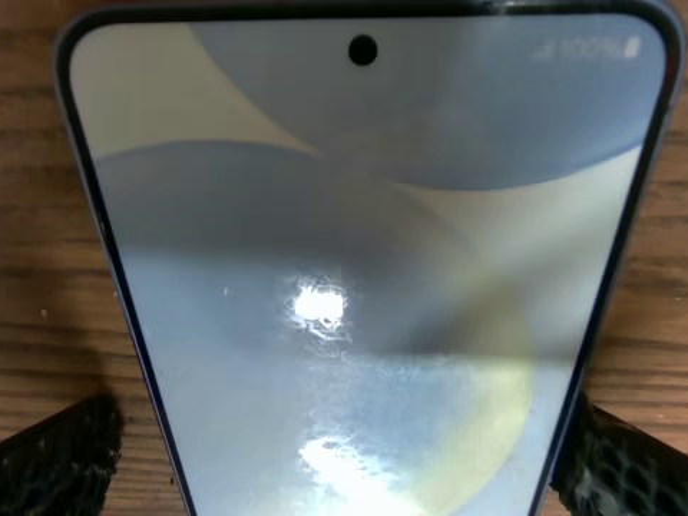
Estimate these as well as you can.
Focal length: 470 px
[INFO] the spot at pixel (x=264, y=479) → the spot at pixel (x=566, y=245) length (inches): 3
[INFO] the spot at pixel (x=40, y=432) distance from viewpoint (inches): 3
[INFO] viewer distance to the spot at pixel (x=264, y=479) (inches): 4
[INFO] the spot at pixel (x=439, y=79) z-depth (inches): 2
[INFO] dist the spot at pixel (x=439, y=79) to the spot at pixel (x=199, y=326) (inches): 2
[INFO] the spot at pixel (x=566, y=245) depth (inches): 3
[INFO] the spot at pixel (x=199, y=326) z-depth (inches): 3
